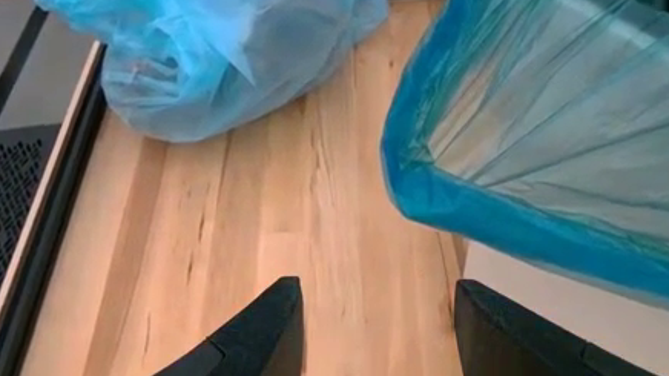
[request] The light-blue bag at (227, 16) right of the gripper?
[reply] no
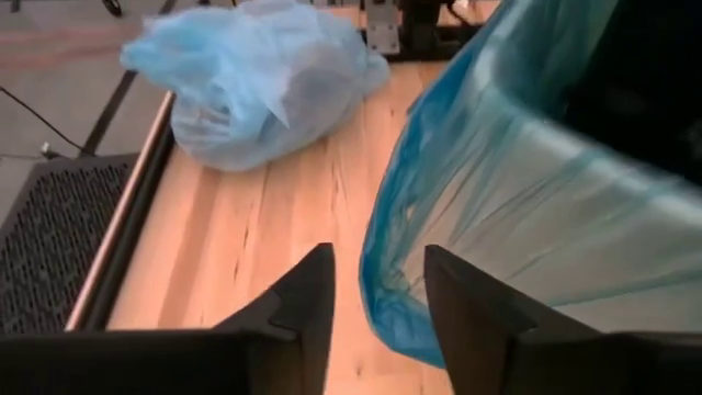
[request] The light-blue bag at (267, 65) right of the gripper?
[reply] no
